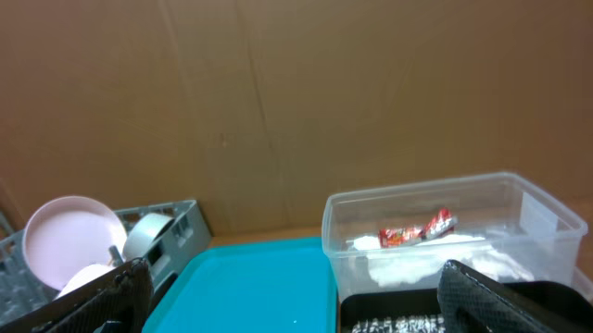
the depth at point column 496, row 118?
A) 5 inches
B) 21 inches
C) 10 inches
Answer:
B
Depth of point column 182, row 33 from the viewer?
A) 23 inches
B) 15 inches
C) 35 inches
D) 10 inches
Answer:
A
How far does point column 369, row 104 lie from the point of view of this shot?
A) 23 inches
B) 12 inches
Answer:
A
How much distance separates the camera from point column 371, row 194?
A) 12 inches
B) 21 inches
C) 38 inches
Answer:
B
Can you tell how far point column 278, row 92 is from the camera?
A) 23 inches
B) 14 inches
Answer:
A
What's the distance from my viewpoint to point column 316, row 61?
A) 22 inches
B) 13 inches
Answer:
A
